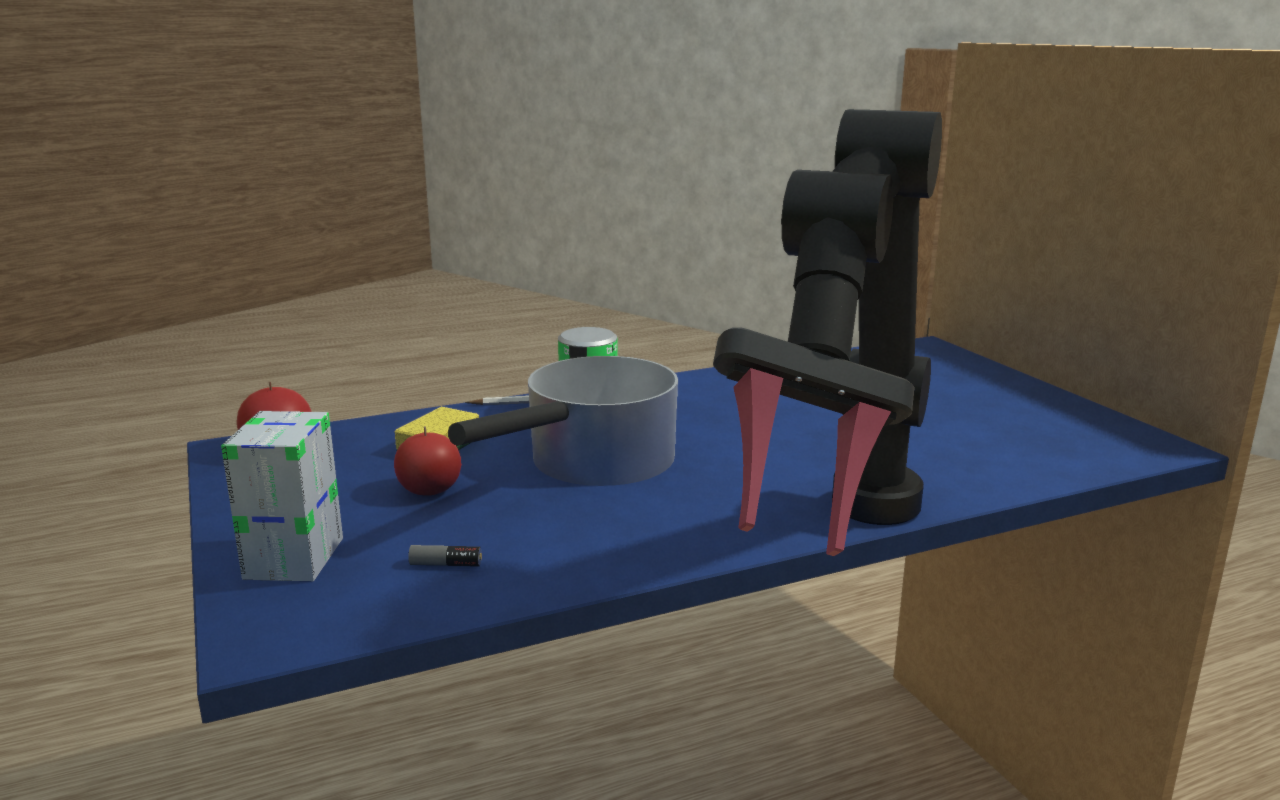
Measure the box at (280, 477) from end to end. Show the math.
True size ≈ 15.5 cm
Edges: (273, 411), (292, 580)
Size in the image = √((292 − 273)² + (580 − 411)²) = 170 px
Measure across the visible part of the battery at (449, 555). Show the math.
True size ≈ 6.8 cm
Edges: (408, 554), (481, 556)
Size in the image = √((481 − 408)² + (556 − 554)²) = 73 px
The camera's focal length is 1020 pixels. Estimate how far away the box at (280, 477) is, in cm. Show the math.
Depth = focal length × true size / size in the image = 1020 × 15.5 / 170 = 93.0 cm
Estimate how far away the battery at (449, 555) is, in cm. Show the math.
Depth = focal length × true size / size in the image = 1020 × 6.8 / 73 = 95.0 cm
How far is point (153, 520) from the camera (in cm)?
247.4
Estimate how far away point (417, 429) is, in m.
1.180
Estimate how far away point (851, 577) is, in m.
2.219
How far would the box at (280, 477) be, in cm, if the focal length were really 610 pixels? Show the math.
Depth = focal length × true size / size in the image = 610 × 15.5 / 170 = 55.6 cm
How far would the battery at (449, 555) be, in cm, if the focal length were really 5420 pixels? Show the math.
Depth = focal length × true size / size in the image = 5420 × 6.8 / 73 = 504.9 cm
